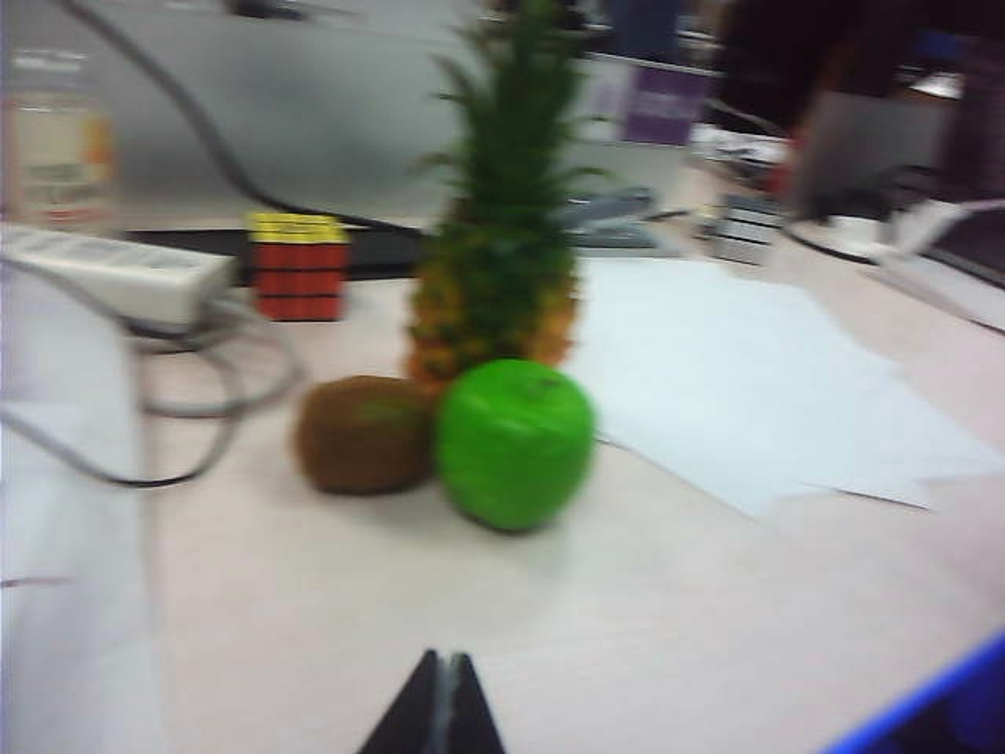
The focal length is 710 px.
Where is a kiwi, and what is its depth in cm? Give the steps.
Position in the image: (365, 428)
Edge pixels: (294, 434), (431, 434)
Size in pixels = 431 - 294 = 137 px
Actual size ≈ 6.4 cm
Distance from the camera = focal length × actual size / size in pixels = 710 × 6.4 / 137 = 33.2 cm
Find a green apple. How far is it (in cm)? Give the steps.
Position in the image: (514, 424)
Edge pixels: (499, 529), (527, 361)
Size in pixels = √((527 - 499)² + (529 - 361)²) = 170 px
Actual size ≈ 8.2 cm
Distance from the camera = focal length × actual size / size in pixels = 710 × 8.2 / 170 = 34.2 cm
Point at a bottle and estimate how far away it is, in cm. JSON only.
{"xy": [57, 161], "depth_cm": 46.5}
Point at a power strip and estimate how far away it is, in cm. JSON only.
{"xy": [151, 283], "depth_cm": 41.8}
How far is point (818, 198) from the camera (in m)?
1.06
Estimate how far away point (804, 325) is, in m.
0.65
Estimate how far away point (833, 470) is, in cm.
44.8
